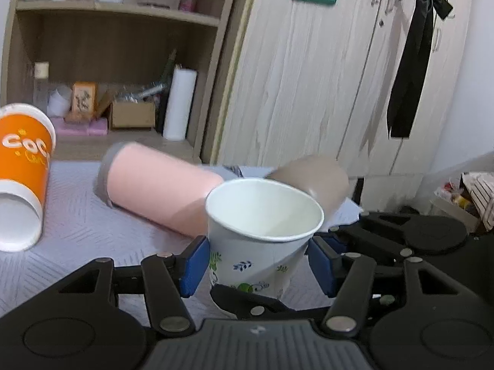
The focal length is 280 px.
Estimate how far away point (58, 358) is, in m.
0.04
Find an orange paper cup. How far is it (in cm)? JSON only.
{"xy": [19, 143], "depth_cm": 17.0}
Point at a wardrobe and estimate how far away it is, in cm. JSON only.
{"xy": [308, 84], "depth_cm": 64.7}
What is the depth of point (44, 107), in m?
0.56
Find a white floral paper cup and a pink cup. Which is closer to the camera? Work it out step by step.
White floral paper cup: pixel (262, 223), depth ≈ 18.4 cm
Pink cup: pixel (139, 179), depth ≈ 22.0 cm
Depths: 18.4 < 22.0
Closer to the camera: white floral paper cup
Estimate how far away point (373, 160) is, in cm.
91.3
